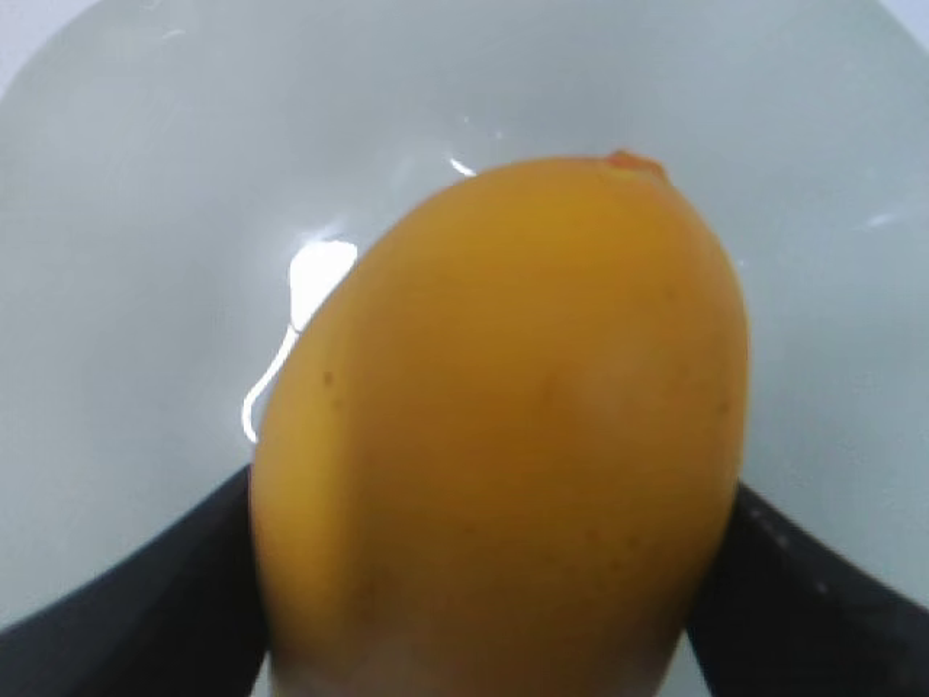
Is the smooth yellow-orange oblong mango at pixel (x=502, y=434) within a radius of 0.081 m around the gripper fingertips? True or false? True.
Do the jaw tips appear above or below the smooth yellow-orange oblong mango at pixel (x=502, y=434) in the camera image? Below.
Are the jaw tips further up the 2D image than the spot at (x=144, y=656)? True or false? True.
